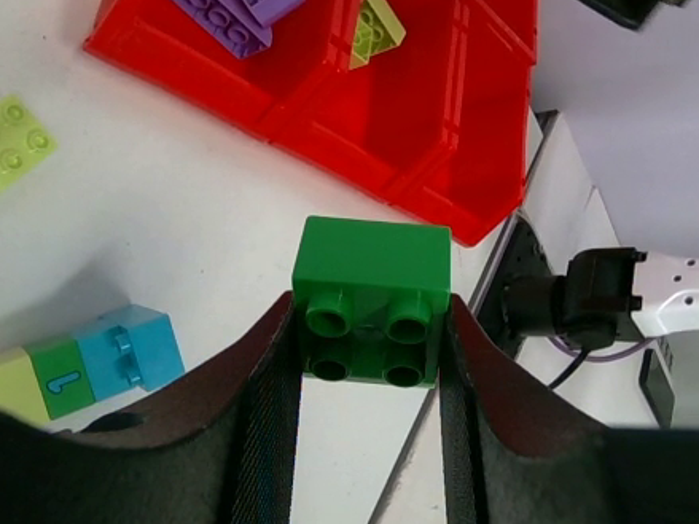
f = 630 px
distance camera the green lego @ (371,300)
Roughly 4.9 inches from the viewpoint.
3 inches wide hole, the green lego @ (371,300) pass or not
yep
